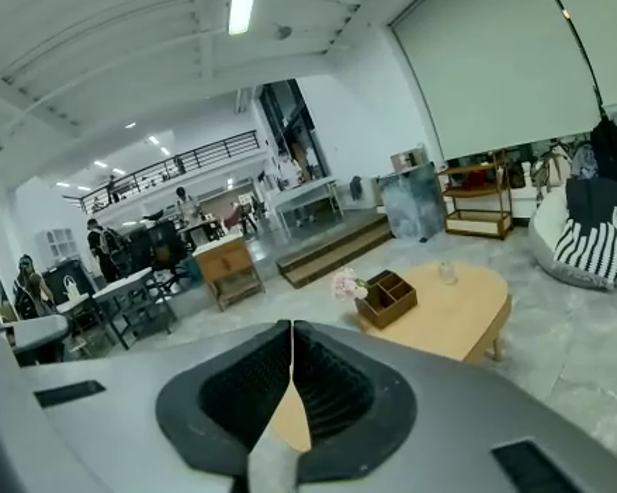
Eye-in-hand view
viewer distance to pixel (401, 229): 8 ft
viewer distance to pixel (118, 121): 6 ft
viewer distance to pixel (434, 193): 7 ft
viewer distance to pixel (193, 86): 7 ft
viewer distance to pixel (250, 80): 8 ft
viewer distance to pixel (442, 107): 6 ft
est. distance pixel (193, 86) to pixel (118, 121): 4 ft
